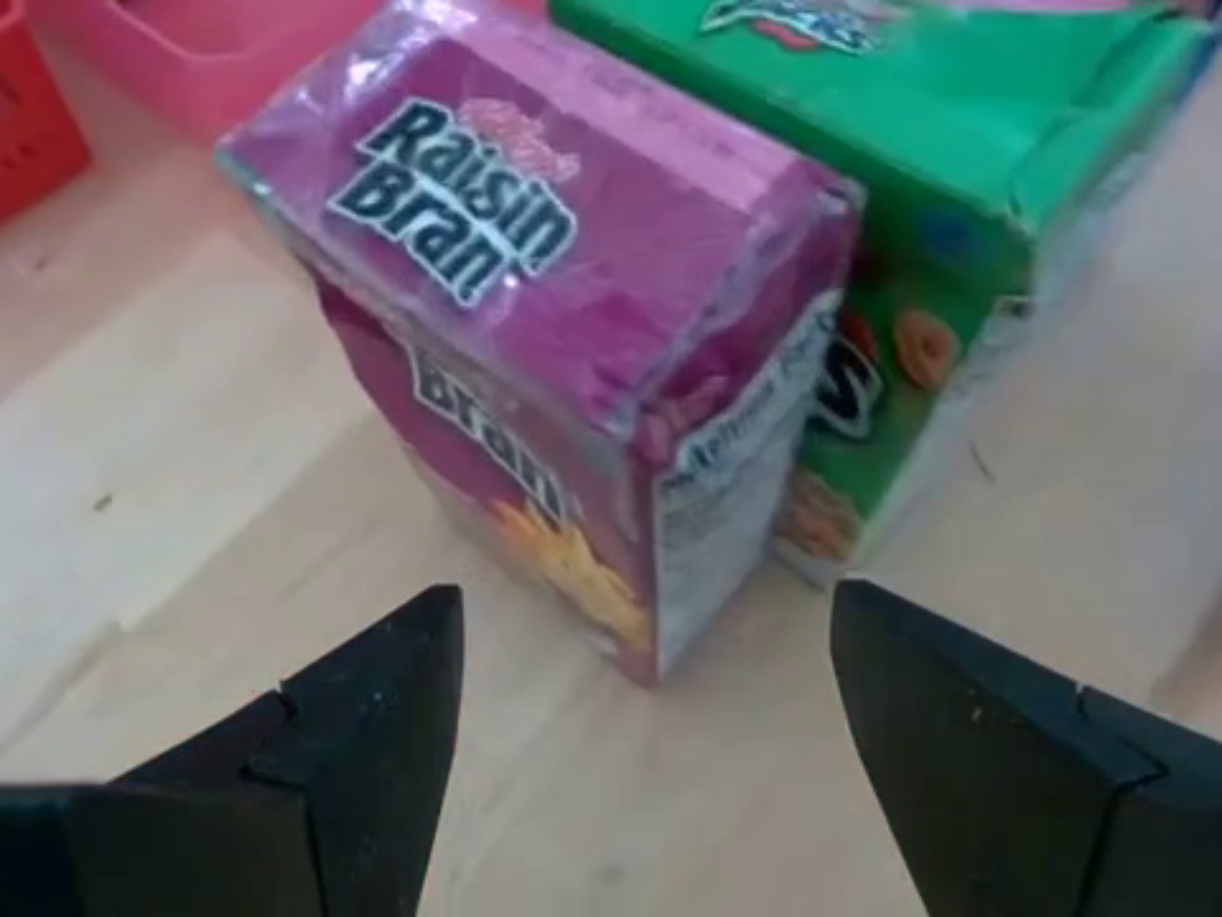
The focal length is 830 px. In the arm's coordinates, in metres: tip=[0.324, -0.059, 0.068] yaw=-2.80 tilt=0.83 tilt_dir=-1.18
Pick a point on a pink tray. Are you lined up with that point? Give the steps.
Pink tray: at (179, 52)
Where the gripper would land if lowered straight down: (633, 725)
Offset right in the image ~ -0.109 m
Offset up in the image ~ 0.152 m
Image right, in the arm's axes = (cos(yaw), sin(yaw)) = (cos(-2.80), sin(-2.80)) = (-0.942, -0.335)
Image up, in the arm's axes = (-sin(yaw), cos(yaw)) = (0.335, -0.942)
Move = offset right * image right + offset up * image up = -0.109 * (-0.942, -0.335) + 0.152 * (0.335, -0.942) = (0.154, -0.107) m
Target = tip + move = (0.324, -0.059) + (0.154, -0.107) = (0.478, -0.166) m
Distance to move = sqrt(0.154**2 + (-0.107)**2) = 0.188 m
Lined up (within 0.02 m)? 0.188 >= 0.02, so no
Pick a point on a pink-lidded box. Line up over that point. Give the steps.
Pink-lidded box: at (574, 245)
Where the gripper would land if lowered straight down: (633, 725)
Offset right in the image ~ -0.008 m
Offset up in the image ~ 0.029 m
Image right, in the arm's axes = (cos(yaw), sin(yaw)) = (cos(-2.80), sin(-2.80)) = (-0.942, -0.335)
Image up, in the arm's axes = (-sin(yaw), cos(yaw)) = (0.335, -0.942)
Move = offset right * image right + offset up * image up = -0.008 * (-0.942, -0.335) + 0.029 * (0.335, -0.942) = (0.017, -0.025) m
Target = tip + move = (0.324, -0.059) + (0.017, -0.025) = (0.341, -0.084) m
Distance to move = sqrt(0.017**2 + (-0.025)**2) = 0.030 m
Lined up already (within 0.02 m)? 0.030 >= 0.02, so no
